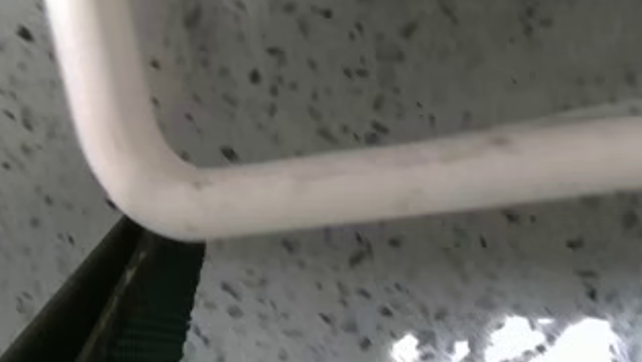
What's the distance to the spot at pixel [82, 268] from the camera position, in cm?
9.2
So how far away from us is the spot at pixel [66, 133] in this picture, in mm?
147
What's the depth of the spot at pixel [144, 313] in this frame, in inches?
3.6
